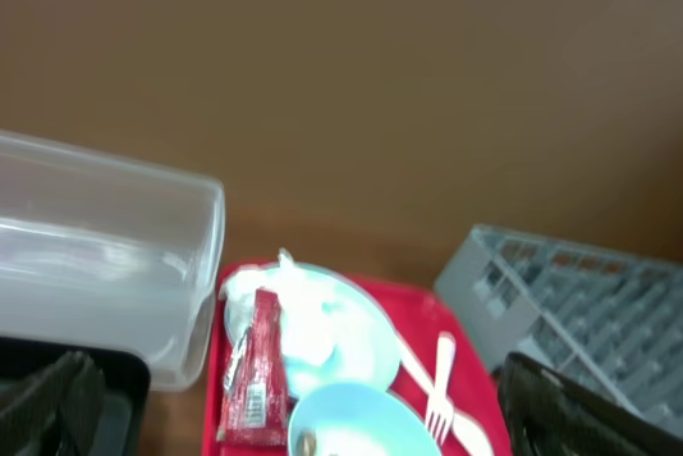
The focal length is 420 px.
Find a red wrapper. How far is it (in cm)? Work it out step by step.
Location: (253, 406)
Opposite edges: (228, 365), (283, 369)
Span in the image = √((283 − 228)² + (369 − 365)²) = 55 px
Physical span ≈ 4.6 cm
Distance = focal length × physical span ÷ span in the image = 420 × 4.6 ÷ 55 = 35.1 cm
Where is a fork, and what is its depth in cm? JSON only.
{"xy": [441, 405], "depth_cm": 38.5}
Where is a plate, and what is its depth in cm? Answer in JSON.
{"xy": [361, 361], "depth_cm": 42.6}
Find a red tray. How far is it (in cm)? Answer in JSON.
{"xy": [421, 317], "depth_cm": 52.2}
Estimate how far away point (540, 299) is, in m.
0.63
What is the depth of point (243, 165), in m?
0.60
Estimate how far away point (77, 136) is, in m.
0.55
